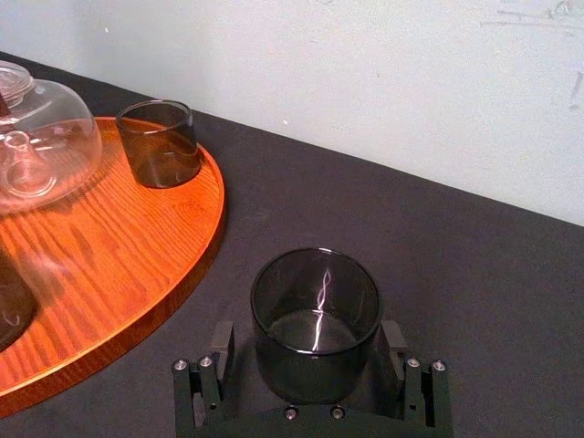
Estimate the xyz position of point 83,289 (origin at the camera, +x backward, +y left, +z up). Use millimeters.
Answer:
(-245, 145, -45)

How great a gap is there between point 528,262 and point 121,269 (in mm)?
307

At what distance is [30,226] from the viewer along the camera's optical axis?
29.3 centimetres

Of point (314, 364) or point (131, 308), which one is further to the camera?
point (131, 308)

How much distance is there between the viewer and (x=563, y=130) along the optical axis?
0.949 ft

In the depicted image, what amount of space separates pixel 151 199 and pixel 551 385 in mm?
320

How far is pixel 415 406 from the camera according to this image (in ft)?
0.463

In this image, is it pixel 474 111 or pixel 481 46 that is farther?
pixel 474 111

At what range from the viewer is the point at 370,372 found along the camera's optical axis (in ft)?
0.678

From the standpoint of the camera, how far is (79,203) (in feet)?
1.042

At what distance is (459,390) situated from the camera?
0.200 m

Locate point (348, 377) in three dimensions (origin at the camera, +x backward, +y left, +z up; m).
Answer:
(-0.173, -0.026, -0.074)

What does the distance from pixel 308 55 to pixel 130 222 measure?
23.6 cm

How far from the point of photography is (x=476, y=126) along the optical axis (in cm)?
32.0

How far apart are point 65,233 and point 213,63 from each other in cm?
26.1

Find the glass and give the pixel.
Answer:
(314, 315)

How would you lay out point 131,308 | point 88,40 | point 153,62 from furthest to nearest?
1. point 88,40
2. point 153,62
3. point 131,308

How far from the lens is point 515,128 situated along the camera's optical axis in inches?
12.04
